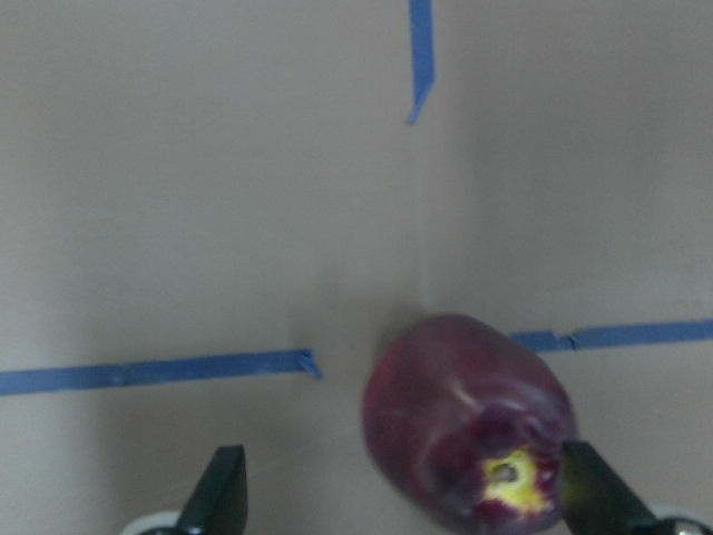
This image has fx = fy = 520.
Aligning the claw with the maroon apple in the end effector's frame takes 0.024 m right and 0.007 m up.
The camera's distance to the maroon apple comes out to 0.171 m.
